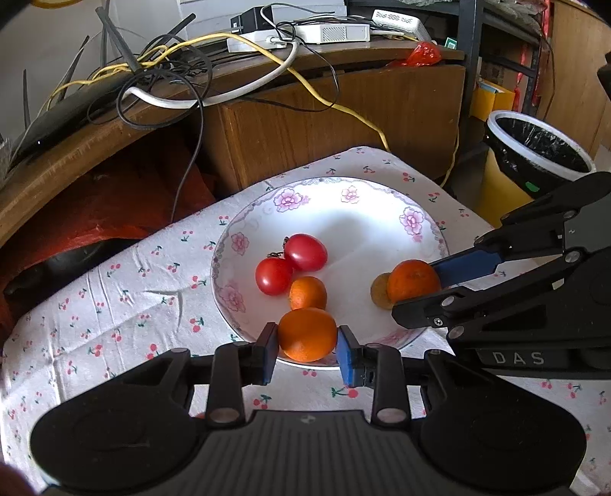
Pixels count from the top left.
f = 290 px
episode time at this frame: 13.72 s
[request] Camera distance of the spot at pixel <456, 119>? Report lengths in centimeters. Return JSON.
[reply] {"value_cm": 43}
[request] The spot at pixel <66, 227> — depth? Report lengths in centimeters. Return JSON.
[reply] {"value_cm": 24}
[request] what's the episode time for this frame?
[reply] 13.72 s
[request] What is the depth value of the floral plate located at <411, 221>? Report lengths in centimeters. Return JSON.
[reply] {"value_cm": 23}
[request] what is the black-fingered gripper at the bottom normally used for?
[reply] It's used to grasp and move objects.
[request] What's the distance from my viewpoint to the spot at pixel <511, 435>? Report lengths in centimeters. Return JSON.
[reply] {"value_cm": 4}
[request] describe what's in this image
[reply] Black grippers reach toward a flower-patterned plate holding small red tomatoes and orange and brownish round fruits, on a cherry-print cloth with a cable-covered wooden desk and a bin behind.
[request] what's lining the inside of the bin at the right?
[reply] a black plastic bag
